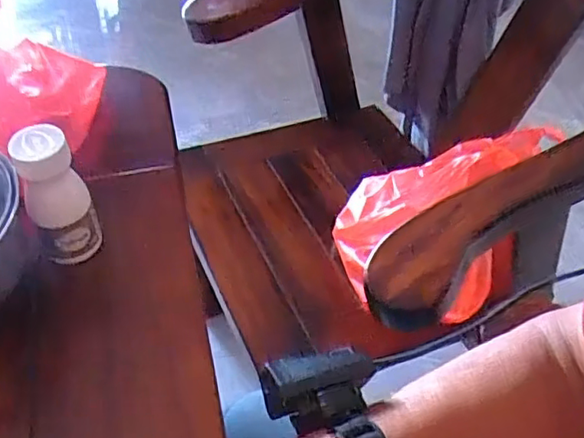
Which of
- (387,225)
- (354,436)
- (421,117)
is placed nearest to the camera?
(354,436)

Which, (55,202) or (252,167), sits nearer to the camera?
(55,202)

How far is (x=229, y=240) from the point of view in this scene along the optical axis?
0.972 m

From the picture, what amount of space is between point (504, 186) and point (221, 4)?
44.0 centimetres

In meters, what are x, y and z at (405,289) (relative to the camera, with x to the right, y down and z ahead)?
(0.099, 0.063, 0.532)

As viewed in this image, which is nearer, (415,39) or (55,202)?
(55,202)

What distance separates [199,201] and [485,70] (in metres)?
0.462

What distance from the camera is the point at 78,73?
0.597 metres

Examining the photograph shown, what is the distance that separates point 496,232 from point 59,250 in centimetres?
38.4

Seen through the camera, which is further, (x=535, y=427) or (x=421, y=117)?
(x=421, y=117)

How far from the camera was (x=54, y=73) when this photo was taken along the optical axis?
58.3 centimetres

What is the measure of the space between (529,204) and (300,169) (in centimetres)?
44.7

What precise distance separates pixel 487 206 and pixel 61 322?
0.399 metres

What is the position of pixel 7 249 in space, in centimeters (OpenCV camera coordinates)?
(-22.1, 2.3, 44.3)

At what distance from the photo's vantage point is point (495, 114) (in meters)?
0.840

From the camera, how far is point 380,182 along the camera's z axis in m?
0.842

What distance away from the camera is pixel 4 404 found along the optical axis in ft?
1.633

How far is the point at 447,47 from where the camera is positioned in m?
0.813

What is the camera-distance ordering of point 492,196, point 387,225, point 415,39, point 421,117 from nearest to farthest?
point 492,196, point 387,225, point 415,39, point 421,117

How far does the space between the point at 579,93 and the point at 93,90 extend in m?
1.338

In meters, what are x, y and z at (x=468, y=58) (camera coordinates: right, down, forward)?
(0.234, -0.214, 0.826)

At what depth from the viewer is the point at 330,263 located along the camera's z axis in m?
0.804

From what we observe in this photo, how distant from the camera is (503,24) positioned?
2.671 feet
